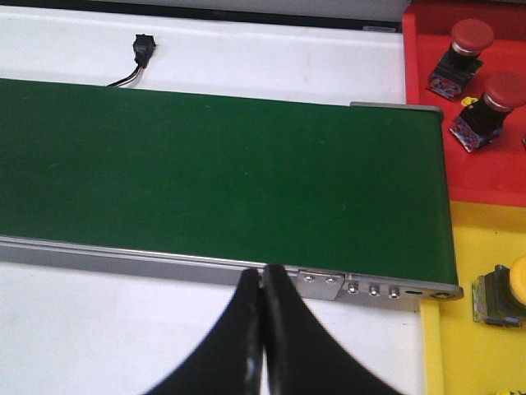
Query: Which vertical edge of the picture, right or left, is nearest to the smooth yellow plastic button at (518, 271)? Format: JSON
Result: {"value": "right"}
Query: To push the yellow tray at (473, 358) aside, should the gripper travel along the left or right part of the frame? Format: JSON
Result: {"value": "right"}
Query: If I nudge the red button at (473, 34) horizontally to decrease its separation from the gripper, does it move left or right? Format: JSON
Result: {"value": "left"}
